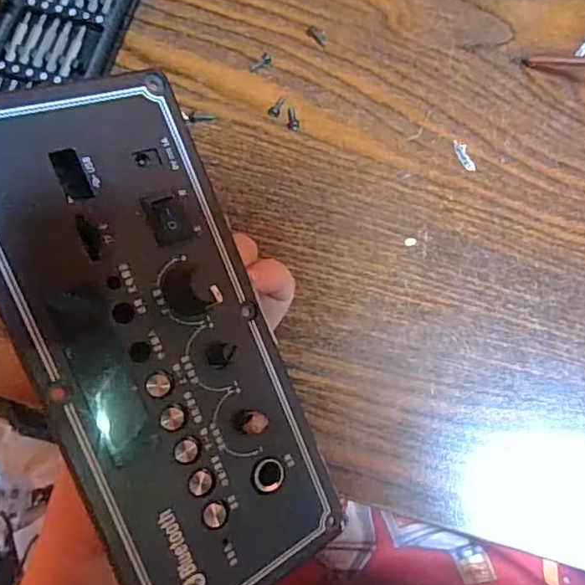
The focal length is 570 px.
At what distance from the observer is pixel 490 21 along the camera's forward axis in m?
0.269

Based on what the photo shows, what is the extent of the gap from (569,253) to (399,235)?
0.076m

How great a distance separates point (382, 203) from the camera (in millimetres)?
258

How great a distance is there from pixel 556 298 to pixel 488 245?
0.122ft

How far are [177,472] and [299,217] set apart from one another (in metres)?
0.134

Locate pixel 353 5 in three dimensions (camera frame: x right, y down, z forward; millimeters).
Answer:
(30, -141, 278)

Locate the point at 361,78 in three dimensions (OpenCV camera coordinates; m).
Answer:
(0.033, -0.102, 0.270)

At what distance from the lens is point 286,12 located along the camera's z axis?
28.1cm

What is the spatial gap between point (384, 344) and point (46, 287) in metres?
0.141

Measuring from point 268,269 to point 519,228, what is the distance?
0.119 m

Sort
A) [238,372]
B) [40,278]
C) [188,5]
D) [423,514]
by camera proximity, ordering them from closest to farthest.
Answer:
[40,278]
[238,372]
[423,514]
[188,5]

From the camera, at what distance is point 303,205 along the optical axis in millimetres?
261

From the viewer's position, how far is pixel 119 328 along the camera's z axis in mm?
158

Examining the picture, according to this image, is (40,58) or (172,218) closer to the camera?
(172,218)

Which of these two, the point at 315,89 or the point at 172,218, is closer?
the point at 172,218

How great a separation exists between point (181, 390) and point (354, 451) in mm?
101

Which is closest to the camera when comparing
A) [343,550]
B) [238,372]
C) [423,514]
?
[238,372]

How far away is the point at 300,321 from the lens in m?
0.251

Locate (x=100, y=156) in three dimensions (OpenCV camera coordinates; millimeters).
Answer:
(-52, -37, 161)

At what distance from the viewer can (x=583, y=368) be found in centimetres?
23.5

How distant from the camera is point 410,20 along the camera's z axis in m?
0.274

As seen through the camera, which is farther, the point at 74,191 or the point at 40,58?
the point at 40,58

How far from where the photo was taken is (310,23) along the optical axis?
10.94 inches
